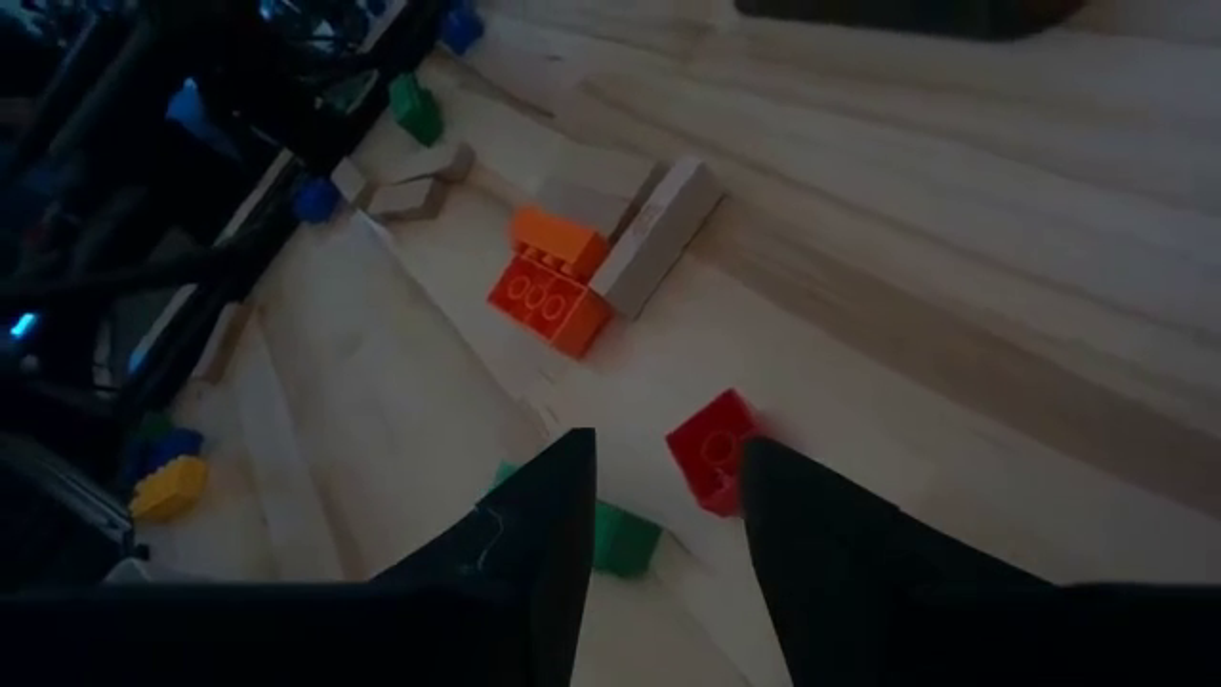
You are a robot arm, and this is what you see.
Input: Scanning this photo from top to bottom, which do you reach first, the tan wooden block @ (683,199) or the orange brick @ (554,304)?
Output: the tan wooden block
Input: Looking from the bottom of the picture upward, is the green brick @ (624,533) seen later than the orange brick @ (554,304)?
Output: no
